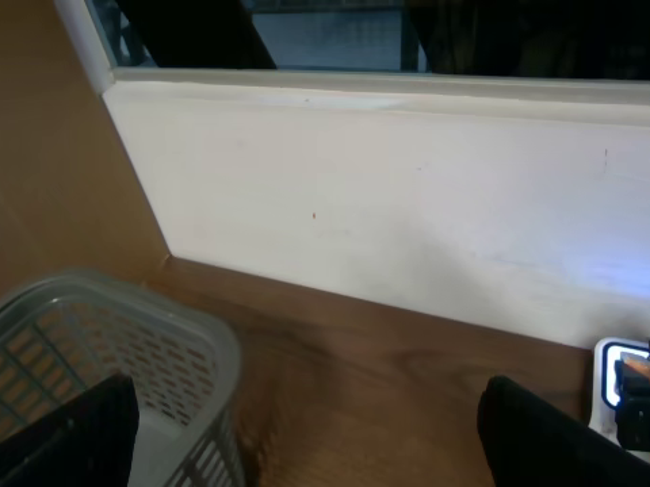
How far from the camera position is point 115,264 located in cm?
79.0

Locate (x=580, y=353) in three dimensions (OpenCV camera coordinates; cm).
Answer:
(37.8, 16.4, 66.5)

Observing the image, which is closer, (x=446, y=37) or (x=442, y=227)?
(x=446, y=37)

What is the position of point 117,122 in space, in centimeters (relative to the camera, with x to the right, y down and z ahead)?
(-35.1, -20.5, 72.5)

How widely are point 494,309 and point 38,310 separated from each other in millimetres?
618

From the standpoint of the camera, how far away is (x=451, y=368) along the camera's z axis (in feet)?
2.185

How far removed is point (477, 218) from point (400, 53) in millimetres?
234

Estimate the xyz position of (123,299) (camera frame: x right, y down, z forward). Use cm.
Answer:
(-20.9, 5.9, 44.8)

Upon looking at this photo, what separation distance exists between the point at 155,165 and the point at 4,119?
0.238 meters

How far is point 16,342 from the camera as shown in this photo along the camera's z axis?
0.463 metres

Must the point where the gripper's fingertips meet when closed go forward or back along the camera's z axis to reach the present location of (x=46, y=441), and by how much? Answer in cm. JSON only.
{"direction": "back", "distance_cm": 3.1}

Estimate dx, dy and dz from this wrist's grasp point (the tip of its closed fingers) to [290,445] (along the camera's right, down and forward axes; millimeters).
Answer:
(-42, 242, 501)

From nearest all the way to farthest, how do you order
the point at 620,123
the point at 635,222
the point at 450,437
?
the point at 620,123 → the point at 635,222 → the point at 450,437

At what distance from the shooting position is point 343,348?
71.0cm

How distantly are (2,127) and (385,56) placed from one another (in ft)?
1.678

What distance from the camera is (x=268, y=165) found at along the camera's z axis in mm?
665

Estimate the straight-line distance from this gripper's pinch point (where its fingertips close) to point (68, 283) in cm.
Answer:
47.5

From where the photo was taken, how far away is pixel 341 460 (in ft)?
1.891

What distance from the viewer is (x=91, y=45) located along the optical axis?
0.656 metres

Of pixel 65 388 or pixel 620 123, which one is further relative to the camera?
pixel 65 388

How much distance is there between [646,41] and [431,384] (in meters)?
0.486

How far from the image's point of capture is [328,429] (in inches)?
24.02

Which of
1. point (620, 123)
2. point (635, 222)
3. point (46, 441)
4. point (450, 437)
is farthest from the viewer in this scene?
point (450, 437)

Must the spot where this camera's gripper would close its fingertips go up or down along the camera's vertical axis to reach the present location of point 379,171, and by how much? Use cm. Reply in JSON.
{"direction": "up", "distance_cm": 13.2}

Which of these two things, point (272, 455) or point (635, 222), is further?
point (272, 455)

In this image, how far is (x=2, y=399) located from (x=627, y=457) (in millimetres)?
576

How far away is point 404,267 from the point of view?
0.696 meters
